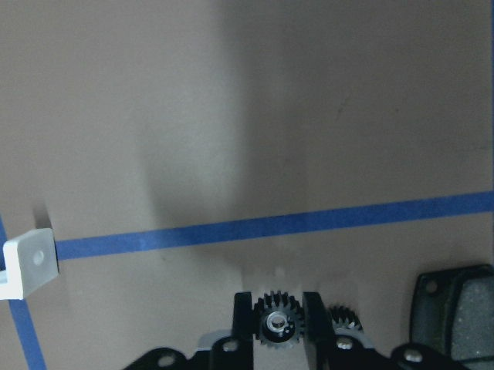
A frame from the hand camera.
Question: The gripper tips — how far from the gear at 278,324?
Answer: That's about 12 mm.

